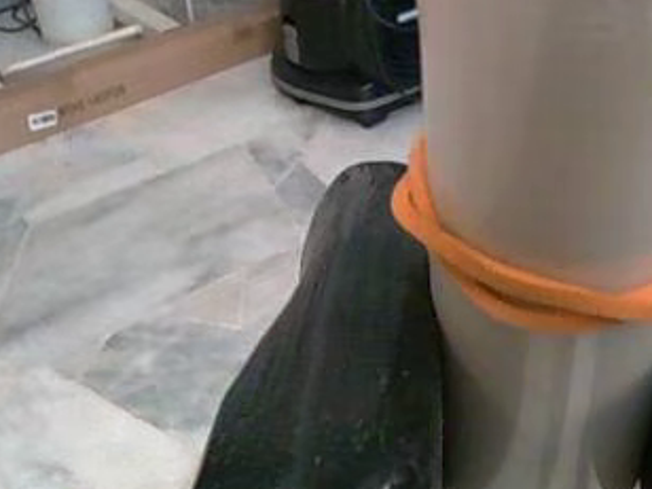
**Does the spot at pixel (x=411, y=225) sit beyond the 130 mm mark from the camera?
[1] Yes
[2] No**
2

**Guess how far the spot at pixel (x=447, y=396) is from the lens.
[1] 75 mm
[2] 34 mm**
1

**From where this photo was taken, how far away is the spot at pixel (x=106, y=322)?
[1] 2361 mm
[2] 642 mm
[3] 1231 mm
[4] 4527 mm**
3

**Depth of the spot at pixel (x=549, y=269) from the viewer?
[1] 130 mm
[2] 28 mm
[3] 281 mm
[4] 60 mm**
4

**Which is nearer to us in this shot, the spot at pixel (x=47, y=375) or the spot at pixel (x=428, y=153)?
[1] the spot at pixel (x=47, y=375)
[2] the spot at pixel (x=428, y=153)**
2

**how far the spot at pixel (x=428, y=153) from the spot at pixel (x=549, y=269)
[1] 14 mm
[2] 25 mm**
1

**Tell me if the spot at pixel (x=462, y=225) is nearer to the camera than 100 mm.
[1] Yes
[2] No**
1

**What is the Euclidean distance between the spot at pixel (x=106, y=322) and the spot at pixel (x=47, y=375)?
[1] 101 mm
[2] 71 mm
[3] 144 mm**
1

